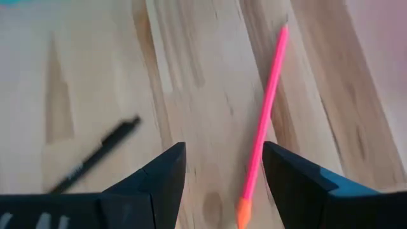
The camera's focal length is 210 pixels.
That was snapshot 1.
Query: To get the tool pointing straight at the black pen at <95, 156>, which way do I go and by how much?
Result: In the plane normal to the approach direction, the tool must move to align with the black pen at <95, 156> by 11.4 centimeters to the left and 4.6 centimeters down.
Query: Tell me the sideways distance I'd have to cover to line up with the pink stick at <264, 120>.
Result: Centering the tool tip on the pink stick at <264, 120> calls for a sideways translation of 3.7 centimeters to the right.
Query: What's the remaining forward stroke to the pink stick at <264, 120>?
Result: The approach depth from the fingertips to the pink stick at <264, 120> is about 6.4 centimeters.
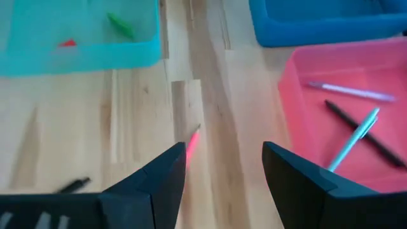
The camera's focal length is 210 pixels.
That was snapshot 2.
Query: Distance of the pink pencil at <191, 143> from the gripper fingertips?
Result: The straight-line distance between the gripper tips and the pink pencil at <191, 143> is 17.8 centimeters.
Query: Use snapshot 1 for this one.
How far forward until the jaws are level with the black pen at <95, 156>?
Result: For the fingertips to be even with the black pen at <95, 156>, the arm must advance 6.7 centimeters.
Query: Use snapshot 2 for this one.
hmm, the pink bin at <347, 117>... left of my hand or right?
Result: With the gripper as reference, the pink bin at <347, 117> sits to the right.
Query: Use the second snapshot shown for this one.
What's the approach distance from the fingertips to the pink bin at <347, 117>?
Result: Looking down the gripper's axis, the fingertips are behind the pink bin at <347, 117> by 18.5 centimeters.
